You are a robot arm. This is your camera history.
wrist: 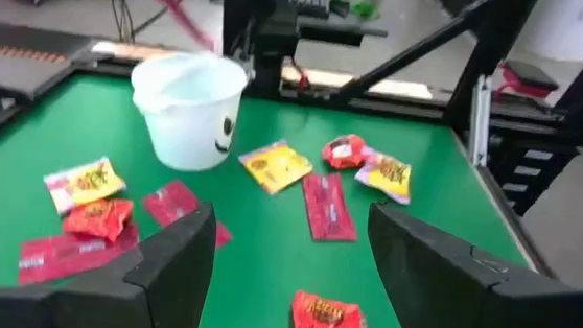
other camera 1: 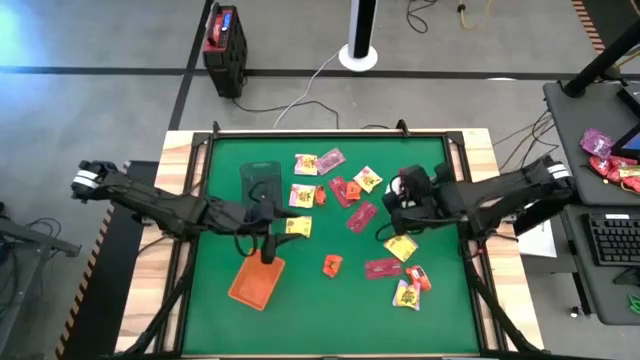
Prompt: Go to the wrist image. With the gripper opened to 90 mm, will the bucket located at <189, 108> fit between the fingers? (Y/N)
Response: N

